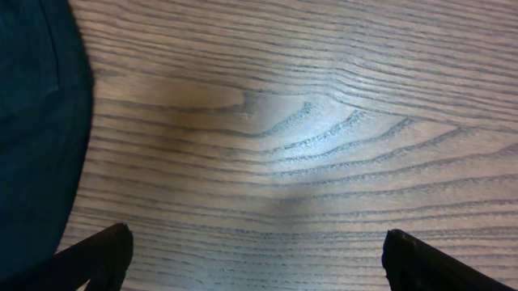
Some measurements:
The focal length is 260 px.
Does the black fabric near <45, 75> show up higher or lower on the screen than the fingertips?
In the image, the black fabric near <45, 75> appears higher than the fingertips.
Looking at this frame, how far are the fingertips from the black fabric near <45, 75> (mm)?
The gap is 144 mm.
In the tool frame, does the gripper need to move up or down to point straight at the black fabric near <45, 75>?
Move up.
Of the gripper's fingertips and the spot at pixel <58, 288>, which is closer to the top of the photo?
The gripper's fingertips are nearer the top of the photo than the spot at pixel <58, 288>.
